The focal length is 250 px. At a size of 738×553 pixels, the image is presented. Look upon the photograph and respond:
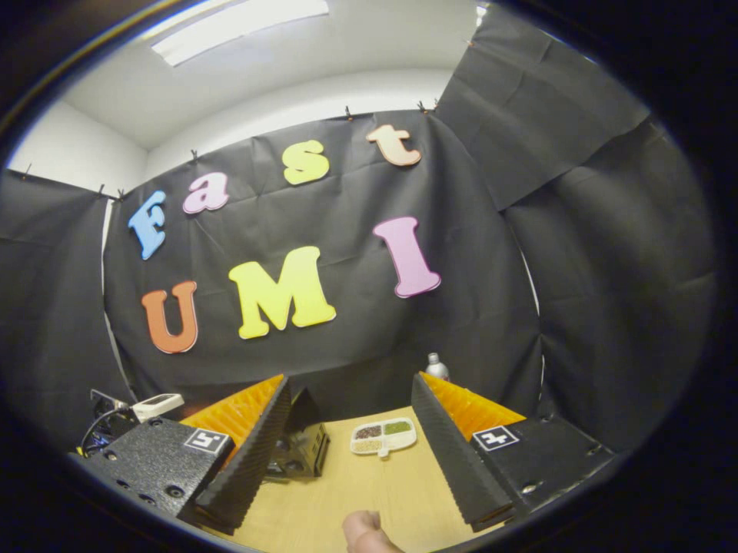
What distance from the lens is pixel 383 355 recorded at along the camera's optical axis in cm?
79.5

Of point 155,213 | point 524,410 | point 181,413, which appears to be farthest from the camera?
point 155,213

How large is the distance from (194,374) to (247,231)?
0.685 m

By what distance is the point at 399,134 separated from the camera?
1051 millimetres

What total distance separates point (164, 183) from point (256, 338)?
1069mm

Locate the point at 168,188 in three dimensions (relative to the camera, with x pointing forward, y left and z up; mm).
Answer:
(884, 1010, 530)

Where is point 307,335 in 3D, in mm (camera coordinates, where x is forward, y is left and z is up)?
(807, 206, -228)

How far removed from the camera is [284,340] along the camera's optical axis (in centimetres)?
79.5

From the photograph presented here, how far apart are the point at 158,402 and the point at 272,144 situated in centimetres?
137.6

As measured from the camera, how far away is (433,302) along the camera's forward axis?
0.844 metres

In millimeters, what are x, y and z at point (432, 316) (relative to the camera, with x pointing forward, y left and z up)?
(834, -222, -157)

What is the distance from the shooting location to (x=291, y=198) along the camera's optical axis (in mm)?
929

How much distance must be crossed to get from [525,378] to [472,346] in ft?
0.999

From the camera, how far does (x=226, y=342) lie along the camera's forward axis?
766 millimetres

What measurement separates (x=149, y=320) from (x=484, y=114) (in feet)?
5.772

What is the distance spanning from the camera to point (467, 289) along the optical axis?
85.1 centimetres

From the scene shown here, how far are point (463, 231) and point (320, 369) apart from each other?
2.546 feet

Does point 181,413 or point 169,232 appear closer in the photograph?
point 181,413

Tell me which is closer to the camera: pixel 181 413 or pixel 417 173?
pixel 181 413

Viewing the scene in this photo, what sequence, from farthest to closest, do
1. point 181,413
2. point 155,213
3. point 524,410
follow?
point 155,213 → point 524,410 → point 181,413

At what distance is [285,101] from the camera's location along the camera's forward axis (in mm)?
1484

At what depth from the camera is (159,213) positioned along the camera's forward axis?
0.834 m
